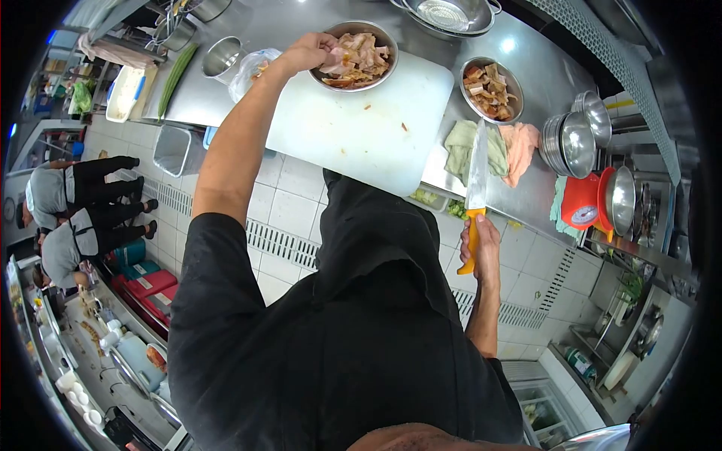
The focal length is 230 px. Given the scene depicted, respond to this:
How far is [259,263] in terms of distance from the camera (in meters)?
1.556

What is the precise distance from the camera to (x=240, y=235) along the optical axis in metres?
0.243

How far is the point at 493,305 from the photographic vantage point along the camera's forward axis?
0.358m

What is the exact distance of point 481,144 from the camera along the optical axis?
385 millimetres

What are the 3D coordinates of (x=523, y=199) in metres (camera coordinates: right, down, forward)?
(0.446, -0.064, 0.486)

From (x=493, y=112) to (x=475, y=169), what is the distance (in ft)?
0.604

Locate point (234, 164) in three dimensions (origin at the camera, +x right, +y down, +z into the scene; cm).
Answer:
(-15.2, -7.6, 26.0)

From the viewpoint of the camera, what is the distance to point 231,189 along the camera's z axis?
0.264 m

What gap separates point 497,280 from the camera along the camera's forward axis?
1.185 ft

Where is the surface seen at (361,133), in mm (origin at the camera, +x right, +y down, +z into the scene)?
(16, -200, 486)

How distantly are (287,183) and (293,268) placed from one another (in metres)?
0.563

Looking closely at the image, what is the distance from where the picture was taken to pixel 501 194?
1.628ft

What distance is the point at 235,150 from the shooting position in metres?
0.258

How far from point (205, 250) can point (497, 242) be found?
1.466 feet

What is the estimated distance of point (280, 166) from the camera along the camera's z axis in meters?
1.394
